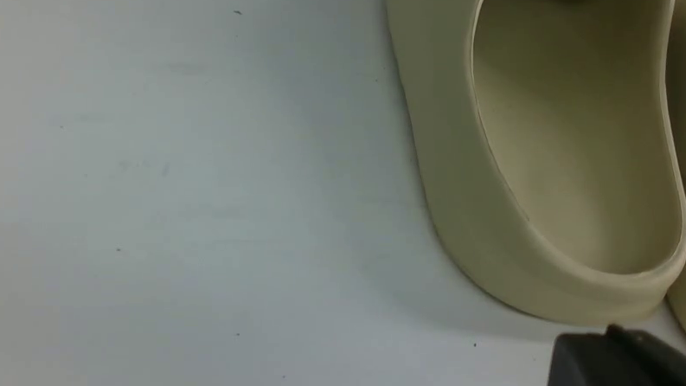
Q1. the depth at the spot at pixel (23, 355)?
A1. 200 mm

Q2. Please determine whether the spot at pixel (187, 333) is closer to the camera than the spot at pixel (216, 183). Yes or no?
A2. yes

Q3. between the spot at pixel (266, 242) and the spot at pixel (156, 14) which is further from camera
A3. the spot at pixel (156, 14)

Q4. Report the depth value at the spot at pixel (520, 267).
A4. 253 mm

Q5. In this photo, does the spot at pixel (40, 210) lie less than 100 mm from the point the shot was taken from? Yes or no?
A5. no

